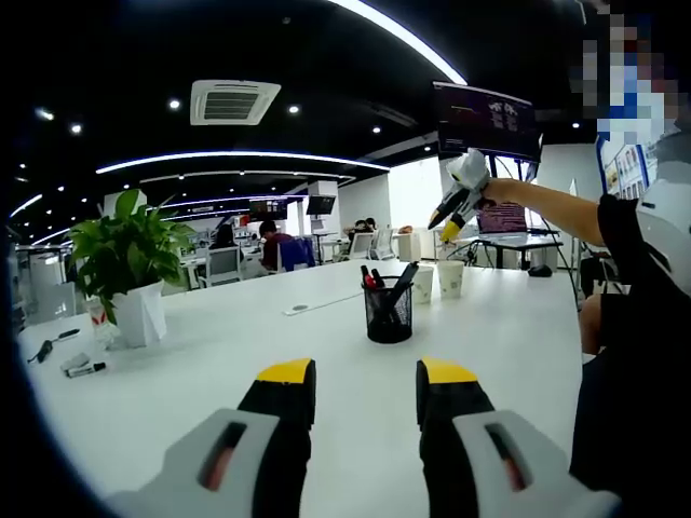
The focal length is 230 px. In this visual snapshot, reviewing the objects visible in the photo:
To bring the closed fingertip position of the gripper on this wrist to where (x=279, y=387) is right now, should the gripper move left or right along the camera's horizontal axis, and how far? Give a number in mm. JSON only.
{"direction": "left", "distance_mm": 30}

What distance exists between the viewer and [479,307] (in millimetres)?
467

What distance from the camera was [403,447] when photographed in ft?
0.506

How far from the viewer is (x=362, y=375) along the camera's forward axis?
0.280m

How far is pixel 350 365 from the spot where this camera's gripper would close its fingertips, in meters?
0.207

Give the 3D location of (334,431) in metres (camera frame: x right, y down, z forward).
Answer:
(-0.027, 0.169, 0.182)

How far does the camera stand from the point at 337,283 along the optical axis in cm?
82.0

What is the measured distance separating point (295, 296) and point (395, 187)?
5188 mm

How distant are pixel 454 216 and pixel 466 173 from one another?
107 mm

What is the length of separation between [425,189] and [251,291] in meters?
4.924

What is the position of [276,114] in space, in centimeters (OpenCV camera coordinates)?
(-125.8, -221.3, 272.2)

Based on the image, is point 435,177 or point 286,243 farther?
point 435,177

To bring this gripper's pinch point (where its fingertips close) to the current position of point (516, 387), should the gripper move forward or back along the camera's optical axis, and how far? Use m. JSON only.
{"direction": "forward", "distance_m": 0.071}

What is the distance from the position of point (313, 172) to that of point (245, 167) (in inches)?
66.32

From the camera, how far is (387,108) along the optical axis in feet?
9.719

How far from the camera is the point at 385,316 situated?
35.5 cm

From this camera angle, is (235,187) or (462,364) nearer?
(462,364)

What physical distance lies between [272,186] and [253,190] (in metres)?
0.565

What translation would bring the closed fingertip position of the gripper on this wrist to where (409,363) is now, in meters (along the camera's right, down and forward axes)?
(0.073, 0.094, 0.174)

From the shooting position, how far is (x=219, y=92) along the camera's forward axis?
4.747 feet

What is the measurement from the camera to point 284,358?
328 mm

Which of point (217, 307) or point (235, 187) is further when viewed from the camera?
point (235, 187)

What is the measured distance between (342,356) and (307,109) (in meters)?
3.511

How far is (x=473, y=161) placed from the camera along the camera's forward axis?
15.56 inches

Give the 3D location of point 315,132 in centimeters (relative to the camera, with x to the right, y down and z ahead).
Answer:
(-81.2, -235.3, 357.7)

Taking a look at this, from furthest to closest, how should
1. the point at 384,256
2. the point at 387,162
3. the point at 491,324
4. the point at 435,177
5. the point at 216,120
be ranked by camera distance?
the point at 387,162, the point at 435,177, the point at 384,256, the point at 216,120, the point at 491,324

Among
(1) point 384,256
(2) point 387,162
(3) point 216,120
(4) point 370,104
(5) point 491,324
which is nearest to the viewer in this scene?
(5) point 491,324
